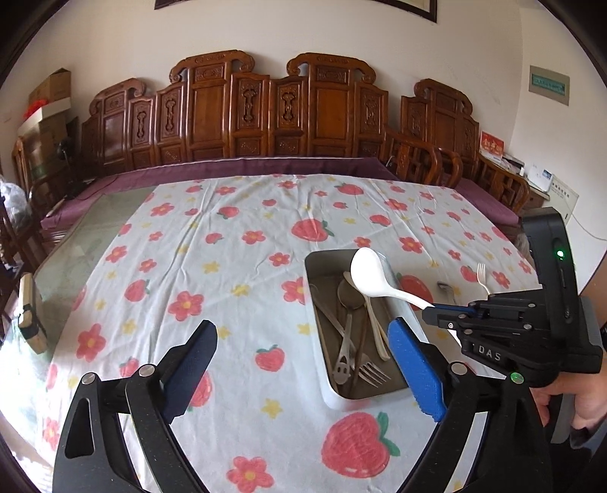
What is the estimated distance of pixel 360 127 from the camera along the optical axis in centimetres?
118.0

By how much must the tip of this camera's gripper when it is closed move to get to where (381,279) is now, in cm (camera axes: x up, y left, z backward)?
(1.3, -8.1, -10.1)

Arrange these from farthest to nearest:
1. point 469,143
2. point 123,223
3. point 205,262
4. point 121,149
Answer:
point 469,143 → point 121,149 → point 123,223 → point 205,262

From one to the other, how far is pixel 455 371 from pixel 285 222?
17.26 inches

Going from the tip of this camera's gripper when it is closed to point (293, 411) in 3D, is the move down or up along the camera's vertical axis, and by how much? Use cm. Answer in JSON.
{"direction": "down", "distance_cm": 12.9}

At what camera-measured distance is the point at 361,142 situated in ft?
4.022

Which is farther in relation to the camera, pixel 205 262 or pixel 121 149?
pixel 121 149

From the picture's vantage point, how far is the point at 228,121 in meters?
1.094

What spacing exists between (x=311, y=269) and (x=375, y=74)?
1.350 metres

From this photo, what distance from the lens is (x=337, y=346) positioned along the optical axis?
0.274m

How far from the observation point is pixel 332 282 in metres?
0.355

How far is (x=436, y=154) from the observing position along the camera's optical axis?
761mm

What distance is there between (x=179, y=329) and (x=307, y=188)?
1.587ft

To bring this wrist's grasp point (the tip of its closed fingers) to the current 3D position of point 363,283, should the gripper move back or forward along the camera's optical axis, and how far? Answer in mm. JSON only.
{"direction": "forward", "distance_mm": 116}

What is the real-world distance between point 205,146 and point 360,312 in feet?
4.188

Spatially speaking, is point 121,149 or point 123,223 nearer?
point 123,223

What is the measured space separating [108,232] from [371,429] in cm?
65.6

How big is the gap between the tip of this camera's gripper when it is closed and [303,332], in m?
0.171

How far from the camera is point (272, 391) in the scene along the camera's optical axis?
0.741 feet

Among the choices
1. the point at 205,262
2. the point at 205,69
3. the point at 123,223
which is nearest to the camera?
the point at 205,262

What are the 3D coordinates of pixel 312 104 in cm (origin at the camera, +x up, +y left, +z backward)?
(86.1, -4.9, -110.3)

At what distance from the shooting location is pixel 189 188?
60.5 cm

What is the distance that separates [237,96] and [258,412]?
138.9cm

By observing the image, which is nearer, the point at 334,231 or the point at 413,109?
the point at 334,231

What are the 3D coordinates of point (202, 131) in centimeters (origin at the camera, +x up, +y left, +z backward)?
(72.8, 57.9, -110.2)

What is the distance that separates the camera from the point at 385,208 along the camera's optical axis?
0.565m

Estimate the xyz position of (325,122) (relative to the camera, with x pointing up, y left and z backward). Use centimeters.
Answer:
(76.7, -12.7, -115.8)
